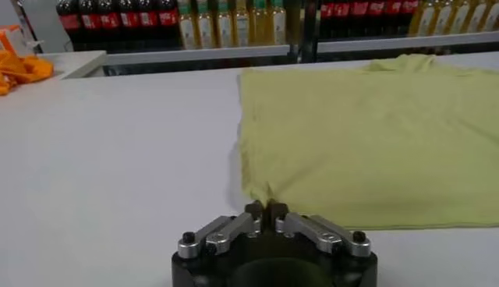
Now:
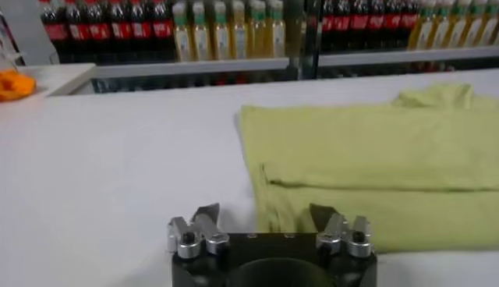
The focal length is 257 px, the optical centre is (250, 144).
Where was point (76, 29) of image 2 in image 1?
[88, 18]
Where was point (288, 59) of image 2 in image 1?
[289, 46]
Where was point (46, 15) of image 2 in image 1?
[60, 5]
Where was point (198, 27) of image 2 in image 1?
[201, 16]
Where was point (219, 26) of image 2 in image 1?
[222, 15]
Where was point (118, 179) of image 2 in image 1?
[122, 142]
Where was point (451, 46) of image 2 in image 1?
[453, 32]
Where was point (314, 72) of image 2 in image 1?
[313, 58]
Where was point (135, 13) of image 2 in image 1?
[142, 3]
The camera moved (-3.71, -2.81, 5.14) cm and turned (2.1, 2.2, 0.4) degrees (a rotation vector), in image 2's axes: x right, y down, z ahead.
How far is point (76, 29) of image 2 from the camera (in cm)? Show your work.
Same point in image 1: (88, 18)
Lens distortion: small
With the camera's turn undone = (88, 18) rotated by (-2.1, -2.2, -0.4) degrees = (76, 28)
Shift in y = 28 − 29 = -1 px, too small to triangulate
Depth ≈ 88.1 cm
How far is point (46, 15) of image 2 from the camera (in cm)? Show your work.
Same point in image 1: (60, 5)
Lens distortion: small
With the camera's turn undone = (60, 5) rotated by (-2.1, -2.2, -0.4) degrees = (47, 14)
Shift in x = 47 − 46 = 1 px, too small to triangulate
Depth ≈ 85.8 cm
